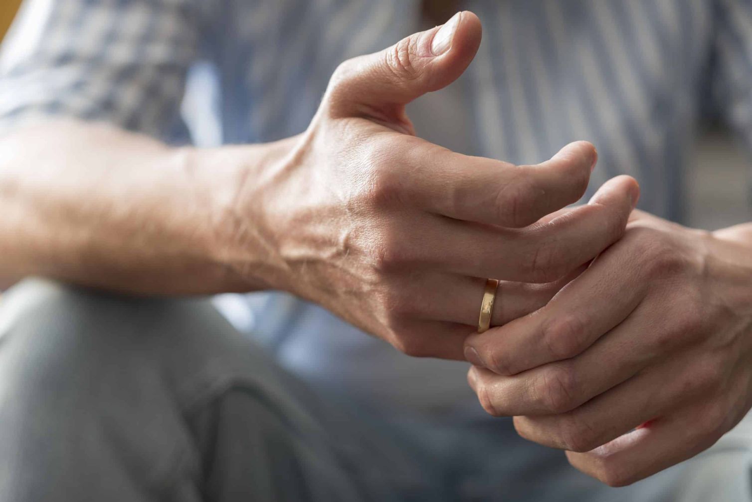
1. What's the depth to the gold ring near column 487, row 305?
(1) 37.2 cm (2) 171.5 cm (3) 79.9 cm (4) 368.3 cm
1
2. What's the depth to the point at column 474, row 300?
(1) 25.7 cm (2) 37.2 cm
2
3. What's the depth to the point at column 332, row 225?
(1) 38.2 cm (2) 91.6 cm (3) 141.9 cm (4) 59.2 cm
1
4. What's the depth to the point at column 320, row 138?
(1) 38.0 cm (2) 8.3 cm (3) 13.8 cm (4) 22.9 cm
1
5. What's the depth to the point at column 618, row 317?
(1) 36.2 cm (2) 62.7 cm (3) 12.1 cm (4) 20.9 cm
1
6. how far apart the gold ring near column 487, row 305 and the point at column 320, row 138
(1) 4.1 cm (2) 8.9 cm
2
